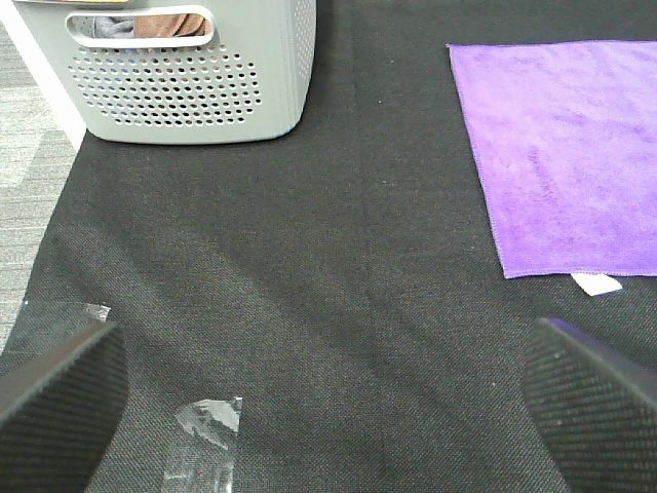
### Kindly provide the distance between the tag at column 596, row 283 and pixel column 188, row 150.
15.6 inches

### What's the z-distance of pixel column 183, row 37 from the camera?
16.2 inches

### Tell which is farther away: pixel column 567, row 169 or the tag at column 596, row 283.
pixel column 567, row 169

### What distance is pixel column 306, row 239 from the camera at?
17.5 inches

